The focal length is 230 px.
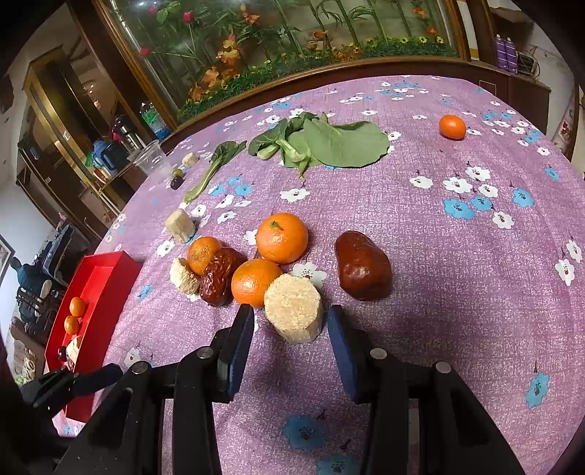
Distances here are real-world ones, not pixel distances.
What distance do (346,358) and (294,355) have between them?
4.9 centimetres

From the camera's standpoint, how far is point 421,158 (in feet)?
0.594

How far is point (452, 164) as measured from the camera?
0.161 m

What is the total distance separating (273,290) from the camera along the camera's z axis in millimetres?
123

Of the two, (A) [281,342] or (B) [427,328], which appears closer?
(B) [427,328]

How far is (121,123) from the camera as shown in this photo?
1202 millimetres

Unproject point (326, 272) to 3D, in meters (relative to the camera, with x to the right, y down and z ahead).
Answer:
(0.025, 0.013, 0.147)

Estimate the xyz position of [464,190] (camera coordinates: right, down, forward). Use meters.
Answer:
(0.148, -0.052, 0.141)

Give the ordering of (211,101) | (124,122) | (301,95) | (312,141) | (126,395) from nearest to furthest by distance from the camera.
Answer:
(126,395) → (312,141) → (301,95) → (211,101) → (124,122)

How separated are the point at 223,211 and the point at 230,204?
0.012 meters

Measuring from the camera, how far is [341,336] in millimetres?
91

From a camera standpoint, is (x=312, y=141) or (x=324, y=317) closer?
(x=324, y=317)

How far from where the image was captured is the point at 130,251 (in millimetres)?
291

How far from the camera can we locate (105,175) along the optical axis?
4.527ft

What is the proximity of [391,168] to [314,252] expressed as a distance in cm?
11.6

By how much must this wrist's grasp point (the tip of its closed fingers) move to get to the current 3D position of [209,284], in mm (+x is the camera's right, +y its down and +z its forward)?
(-56, -14, 18)

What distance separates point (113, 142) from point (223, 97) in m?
0.957

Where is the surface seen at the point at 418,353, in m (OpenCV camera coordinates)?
(0.068, 0.053, 0.095)

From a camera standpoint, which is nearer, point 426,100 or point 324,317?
point 324,317

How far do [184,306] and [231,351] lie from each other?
118 millimetres

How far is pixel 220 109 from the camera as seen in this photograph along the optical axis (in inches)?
41.46

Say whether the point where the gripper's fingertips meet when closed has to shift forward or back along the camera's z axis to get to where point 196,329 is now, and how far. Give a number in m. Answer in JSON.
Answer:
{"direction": "forward", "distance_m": 0.027}

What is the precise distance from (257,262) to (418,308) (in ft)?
0.333

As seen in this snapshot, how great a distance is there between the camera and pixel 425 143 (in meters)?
0.192

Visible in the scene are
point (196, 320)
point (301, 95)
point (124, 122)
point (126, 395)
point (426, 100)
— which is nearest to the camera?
point (126, 395)

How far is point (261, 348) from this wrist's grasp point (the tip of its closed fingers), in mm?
29

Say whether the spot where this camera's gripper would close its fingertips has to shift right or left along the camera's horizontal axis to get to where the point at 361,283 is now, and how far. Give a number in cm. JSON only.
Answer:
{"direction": "right", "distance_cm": 3.6}
